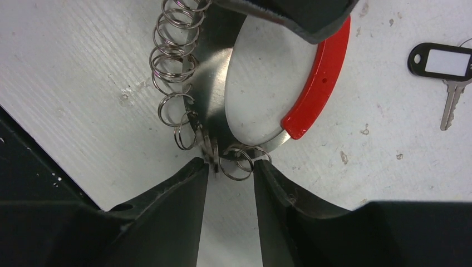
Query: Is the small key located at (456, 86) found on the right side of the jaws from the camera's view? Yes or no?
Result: yes
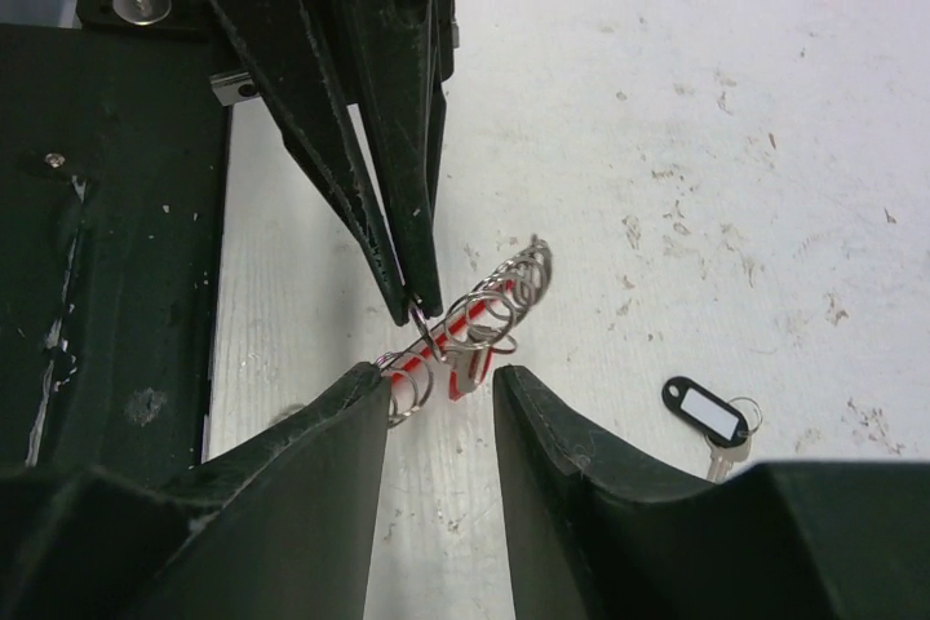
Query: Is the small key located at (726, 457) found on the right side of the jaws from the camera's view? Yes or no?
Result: yes
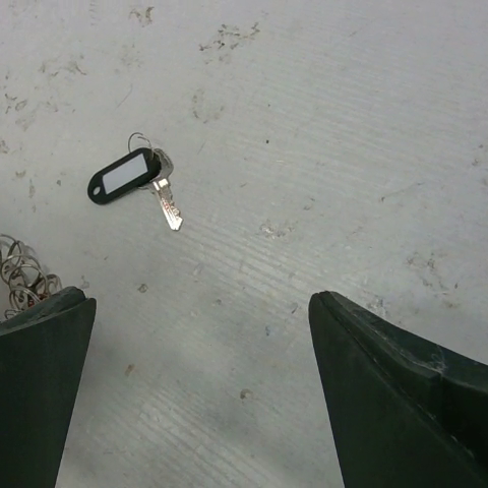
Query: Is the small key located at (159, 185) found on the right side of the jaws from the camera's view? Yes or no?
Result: no
